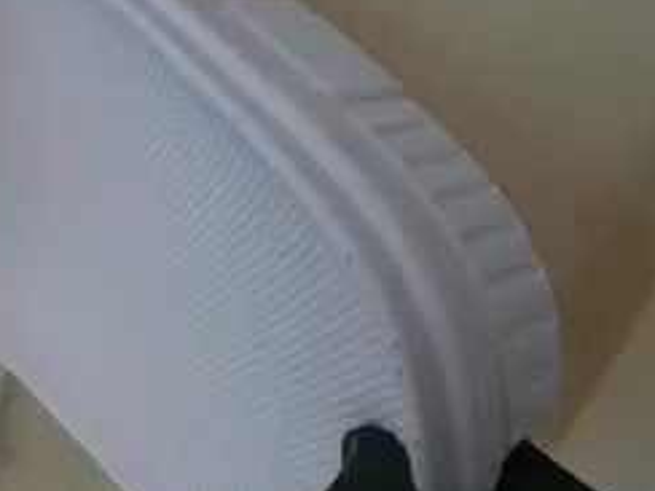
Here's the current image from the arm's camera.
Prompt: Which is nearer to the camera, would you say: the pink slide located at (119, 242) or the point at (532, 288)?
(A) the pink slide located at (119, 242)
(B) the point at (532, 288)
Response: B

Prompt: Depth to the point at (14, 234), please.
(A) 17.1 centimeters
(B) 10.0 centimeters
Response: A

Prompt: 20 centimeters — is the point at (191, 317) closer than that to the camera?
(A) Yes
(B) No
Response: A

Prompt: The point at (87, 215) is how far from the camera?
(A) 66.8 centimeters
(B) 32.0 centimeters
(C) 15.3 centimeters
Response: C

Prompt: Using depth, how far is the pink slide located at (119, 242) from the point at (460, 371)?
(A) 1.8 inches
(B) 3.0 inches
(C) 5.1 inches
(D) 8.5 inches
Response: B

